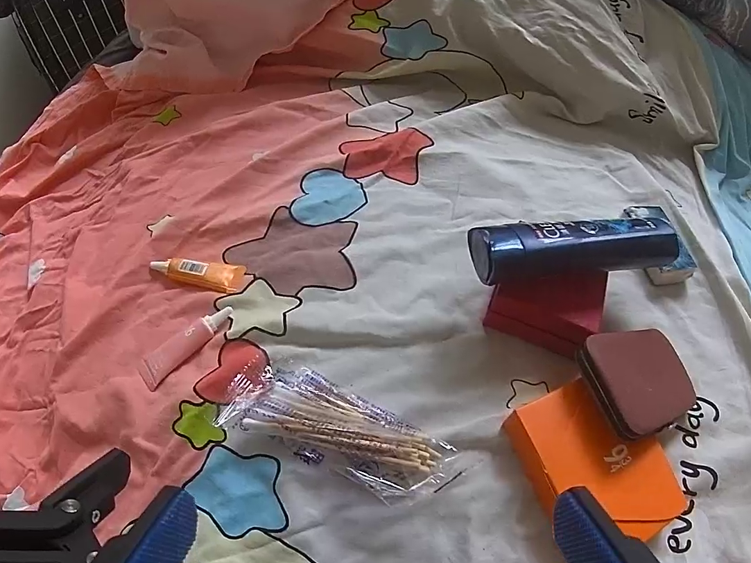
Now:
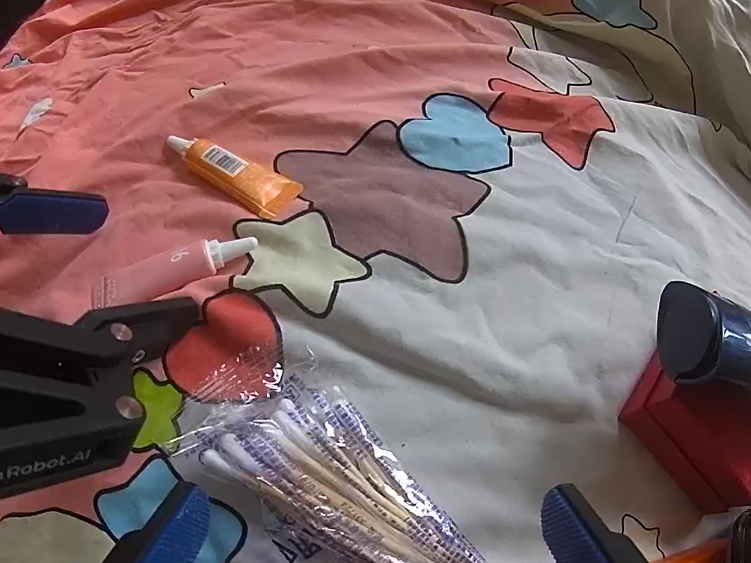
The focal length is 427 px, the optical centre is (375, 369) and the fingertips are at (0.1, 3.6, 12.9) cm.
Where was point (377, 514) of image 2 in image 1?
[345, 419]
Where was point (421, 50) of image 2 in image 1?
[286, 146]
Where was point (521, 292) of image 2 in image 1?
[393, 277]
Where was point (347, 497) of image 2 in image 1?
[326, 415]
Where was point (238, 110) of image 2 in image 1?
[187, 232]
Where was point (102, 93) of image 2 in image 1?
[84, 246]
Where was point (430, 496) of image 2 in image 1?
[375, 404]
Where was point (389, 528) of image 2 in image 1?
[353, 424]
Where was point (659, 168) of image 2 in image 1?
[474, 154]
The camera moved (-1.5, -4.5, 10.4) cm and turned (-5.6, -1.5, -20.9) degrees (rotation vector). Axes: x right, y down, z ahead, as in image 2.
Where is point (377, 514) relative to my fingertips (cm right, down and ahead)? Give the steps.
Same point in image 1: (345, 419)
Lens distortion: small
Corrected for the turn = (345, 419) rotated by (5.6, 1.5, 20.9) degrees = (348, 366)
Shift in y = 366 - 514 = -148 px
Pixels from centre = 366 - 369 = -3 px
Depth = (focal length × move down - pixels from centre × move ahead) / shift = (427 × (-4.5) - (-3) × 10.4) / (-148) = (-1921.5 - (-31.2)) / (-148) = -1890.3 / (-148) = 12.8 cm
Right of the camera ≈ 0.1 cm
Down from the camera ≈ 4.5 cm
Offset = (right, down, depth) - fingertips = (0.1, 4.5, 12.8) - (0.1, 3.6, 12.9) = (0.0, 0.9, -0.1) cm
Between the fingers? yes
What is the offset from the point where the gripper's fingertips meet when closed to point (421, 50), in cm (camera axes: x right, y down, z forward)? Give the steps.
Same point in image 1: (286, 146)
Lens distortion: too large to triangulate
Depth ≈ 19.6 cm
Right of the camera ≈ 2.7 cm
Down from the camera ≈ -18.5 cm
Offset = (right, down, depth) - fingertips = (2.7, -18.5, 19.6) - (0.1, 3.6, 12.9) = (2.6, -22.1, 6.7) cm
Between the fingers? no
